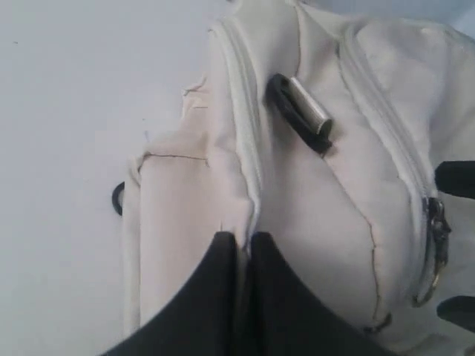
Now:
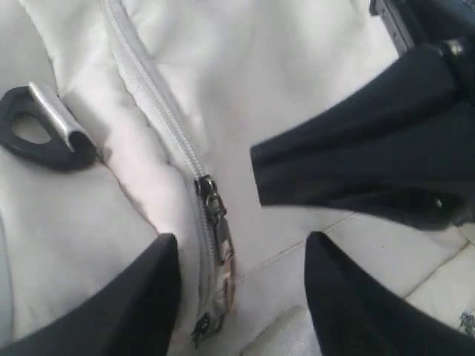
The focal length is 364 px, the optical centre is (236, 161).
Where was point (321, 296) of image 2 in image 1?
on the gripper
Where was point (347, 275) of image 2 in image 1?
on the gripper
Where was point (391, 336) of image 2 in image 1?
on the gripper
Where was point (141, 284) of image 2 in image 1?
on the gripper
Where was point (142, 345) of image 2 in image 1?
on the gripper
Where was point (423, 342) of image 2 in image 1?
on the gripper
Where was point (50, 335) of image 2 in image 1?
on the gripper
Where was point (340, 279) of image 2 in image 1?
on the gripper
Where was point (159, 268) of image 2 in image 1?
on the gripper
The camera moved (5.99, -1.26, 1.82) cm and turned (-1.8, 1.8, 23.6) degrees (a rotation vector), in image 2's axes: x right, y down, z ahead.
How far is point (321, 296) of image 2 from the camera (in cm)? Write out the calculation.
Match in image 1: it moves with the camera, so can't triangulate
Depth ≈ 10.0 cm
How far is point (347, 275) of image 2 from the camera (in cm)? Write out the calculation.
Match in image 1: it moves with the camera, so can't triangulate
Depth ≈ 8.7 cm
